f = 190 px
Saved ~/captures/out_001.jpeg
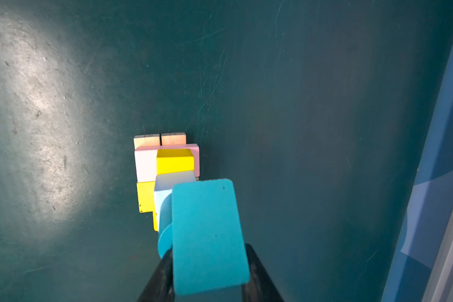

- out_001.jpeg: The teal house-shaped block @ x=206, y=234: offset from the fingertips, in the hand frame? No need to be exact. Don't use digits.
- Right by zero centimetres, up by two centimetres, back by one centimetre.
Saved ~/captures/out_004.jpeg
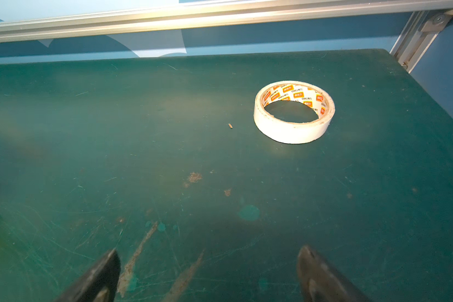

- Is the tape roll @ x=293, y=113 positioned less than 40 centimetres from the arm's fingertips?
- Yes.
